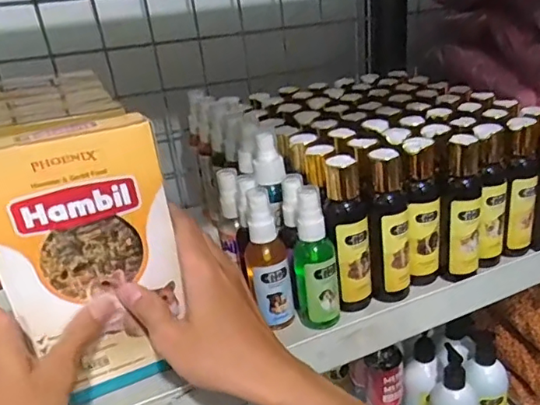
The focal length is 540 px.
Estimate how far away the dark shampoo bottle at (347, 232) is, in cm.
45.3
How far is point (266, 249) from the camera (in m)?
0.426
